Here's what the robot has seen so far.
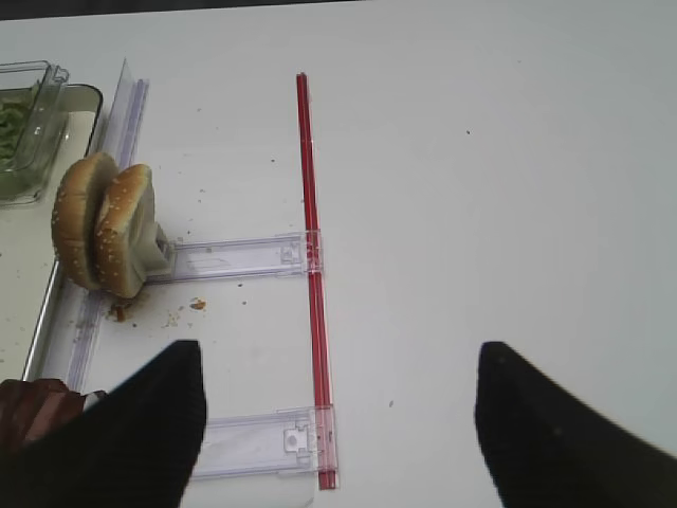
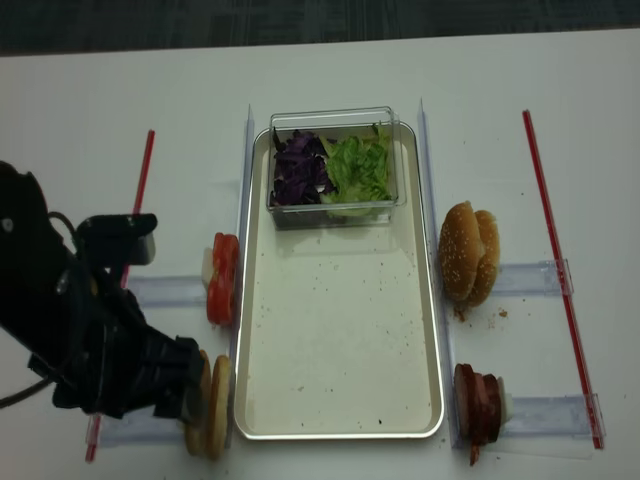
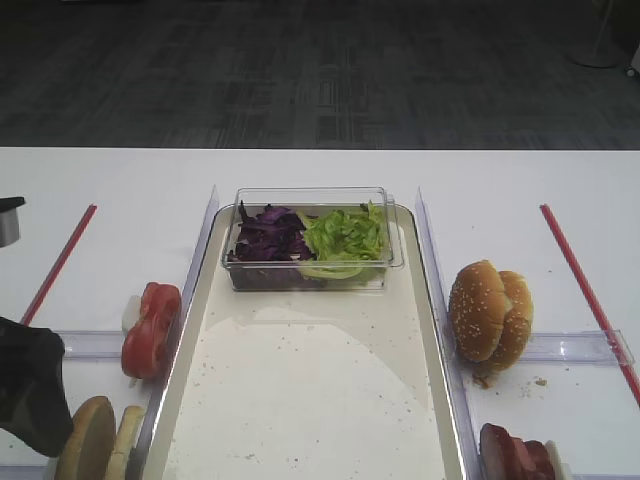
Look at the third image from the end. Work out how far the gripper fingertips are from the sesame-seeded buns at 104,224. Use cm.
21.0 centimetres.
